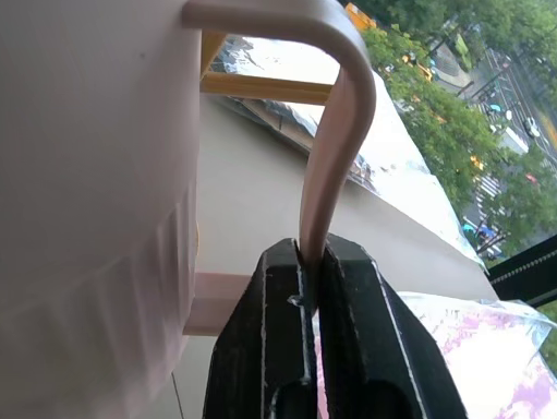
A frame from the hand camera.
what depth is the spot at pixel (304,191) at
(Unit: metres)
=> 0.084 m.
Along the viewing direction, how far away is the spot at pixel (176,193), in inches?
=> 3.1 in.
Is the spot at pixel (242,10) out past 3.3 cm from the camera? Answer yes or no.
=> Yes.
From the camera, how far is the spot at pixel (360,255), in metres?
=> 0.080 m.
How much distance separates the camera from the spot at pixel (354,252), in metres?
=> 0.081 m.
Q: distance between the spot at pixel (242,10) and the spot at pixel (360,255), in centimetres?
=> 4.7 cm.
